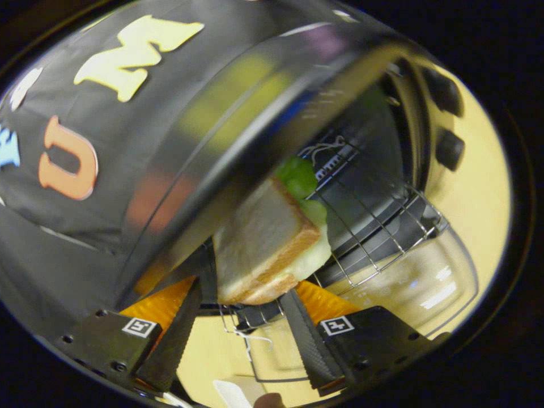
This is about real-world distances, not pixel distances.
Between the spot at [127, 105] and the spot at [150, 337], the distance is 56.3 centimetres.
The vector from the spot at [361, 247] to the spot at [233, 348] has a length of 25.4 centimetres.
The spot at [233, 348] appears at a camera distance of 20.0 centimetres.
